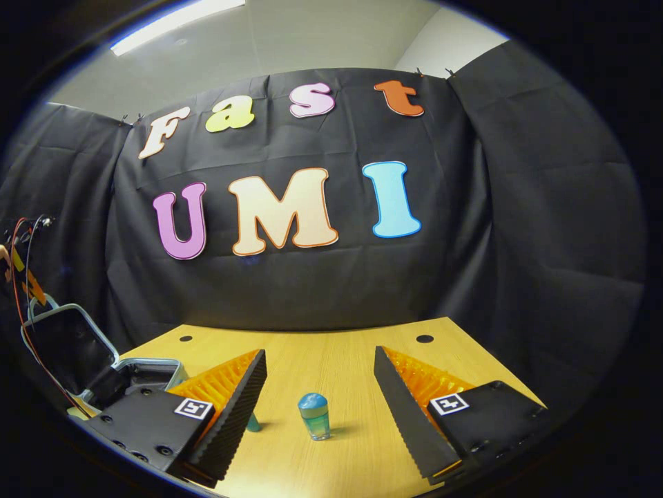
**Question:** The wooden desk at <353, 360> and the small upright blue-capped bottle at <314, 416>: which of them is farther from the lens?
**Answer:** The wooden desk

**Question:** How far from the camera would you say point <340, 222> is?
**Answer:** 0.789m

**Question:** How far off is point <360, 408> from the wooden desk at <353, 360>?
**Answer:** 0.212m

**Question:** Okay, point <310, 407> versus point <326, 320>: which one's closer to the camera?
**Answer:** Point <310, 407>

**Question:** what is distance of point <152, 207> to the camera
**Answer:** 0.779m

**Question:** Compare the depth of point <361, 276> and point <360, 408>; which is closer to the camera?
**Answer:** Point <360, 408>

